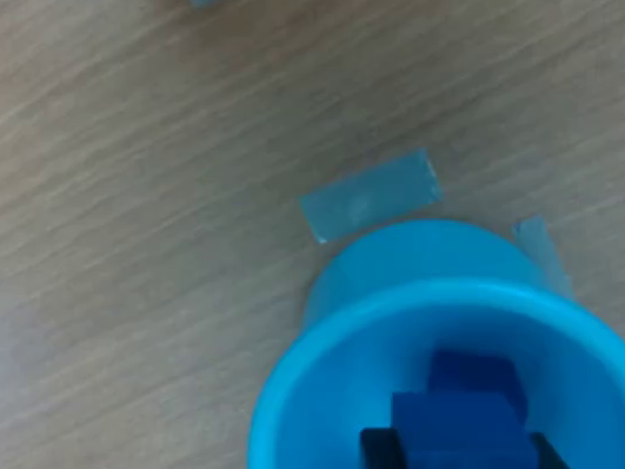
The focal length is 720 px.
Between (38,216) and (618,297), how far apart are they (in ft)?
0.63

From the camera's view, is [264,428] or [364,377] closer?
[264,428]

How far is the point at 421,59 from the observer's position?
0.709ft

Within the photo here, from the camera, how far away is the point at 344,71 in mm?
219

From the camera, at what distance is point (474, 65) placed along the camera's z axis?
0.708 feet

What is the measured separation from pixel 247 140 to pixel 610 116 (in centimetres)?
11.0

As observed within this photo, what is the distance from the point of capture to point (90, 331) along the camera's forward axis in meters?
0.25

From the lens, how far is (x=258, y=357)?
253 millimetres

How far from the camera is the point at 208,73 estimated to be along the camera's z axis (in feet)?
0.73

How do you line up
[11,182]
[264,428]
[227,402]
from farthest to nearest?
1. [227,402]
2. [11,182]
3. [264,428]

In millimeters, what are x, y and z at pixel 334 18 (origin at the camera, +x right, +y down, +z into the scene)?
(7, -64, 214)

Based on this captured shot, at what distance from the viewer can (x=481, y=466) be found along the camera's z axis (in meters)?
0.13

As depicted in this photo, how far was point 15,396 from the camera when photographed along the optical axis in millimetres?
264

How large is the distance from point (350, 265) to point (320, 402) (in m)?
0.05

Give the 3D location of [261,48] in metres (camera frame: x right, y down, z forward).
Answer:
(-0.015, -0.056, 0.218)

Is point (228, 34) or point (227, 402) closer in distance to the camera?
point (228, 34)

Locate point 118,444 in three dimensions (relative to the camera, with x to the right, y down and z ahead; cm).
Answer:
(-7.2, 7.8, 26.8)

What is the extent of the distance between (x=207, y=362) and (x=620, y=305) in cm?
14.0

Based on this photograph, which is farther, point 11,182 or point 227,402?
point 227,402

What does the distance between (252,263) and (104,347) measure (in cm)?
6.3

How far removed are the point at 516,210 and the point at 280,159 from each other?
0.08 meters

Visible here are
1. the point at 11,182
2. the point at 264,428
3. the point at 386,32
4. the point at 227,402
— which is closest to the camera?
the point at 264,428

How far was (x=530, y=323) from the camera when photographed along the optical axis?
23.2 cm
